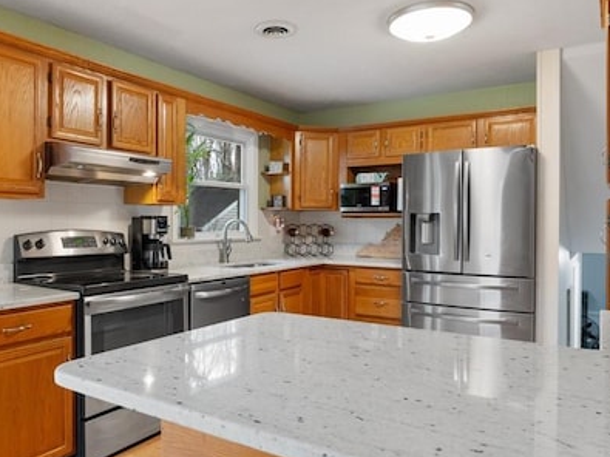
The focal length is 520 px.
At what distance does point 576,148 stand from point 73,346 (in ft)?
11.5

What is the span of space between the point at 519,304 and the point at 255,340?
9.51 feet

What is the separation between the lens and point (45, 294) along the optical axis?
236 cm

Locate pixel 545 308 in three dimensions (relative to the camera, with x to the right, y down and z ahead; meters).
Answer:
(1.60, 0.53, 3.65)

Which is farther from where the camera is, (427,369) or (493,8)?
(493,8)

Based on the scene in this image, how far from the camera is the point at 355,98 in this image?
15.7ft

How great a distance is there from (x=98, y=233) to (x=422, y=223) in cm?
233

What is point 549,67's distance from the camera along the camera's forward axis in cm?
354

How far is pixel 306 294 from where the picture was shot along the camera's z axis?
4.40 metres

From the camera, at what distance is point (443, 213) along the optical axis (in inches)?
154

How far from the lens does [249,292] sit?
3.64 meters

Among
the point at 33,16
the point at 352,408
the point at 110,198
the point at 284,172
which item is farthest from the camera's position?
the point at 284,172

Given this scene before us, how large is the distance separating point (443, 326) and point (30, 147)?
2968 millimetres

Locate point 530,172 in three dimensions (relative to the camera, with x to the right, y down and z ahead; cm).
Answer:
(151, -38, 366)

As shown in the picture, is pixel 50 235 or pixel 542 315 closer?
pixel 50 235

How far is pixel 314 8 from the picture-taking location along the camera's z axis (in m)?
2.81

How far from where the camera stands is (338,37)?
10.7 feet

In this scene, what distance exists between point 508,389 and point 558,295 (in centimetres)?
302

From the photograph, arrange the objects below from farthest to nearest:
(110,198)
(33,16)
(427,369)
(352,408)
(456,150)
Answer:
(456,150) > (110,198) > (33,16) > (427,369) > (352,408)

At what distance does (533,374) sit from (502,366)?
7cm

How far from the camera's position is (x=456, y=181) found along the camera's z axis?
387 cm

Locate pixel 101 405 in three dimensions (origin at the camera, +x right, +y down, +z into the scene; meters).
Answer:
(-1.03, 0.89, 2.56)
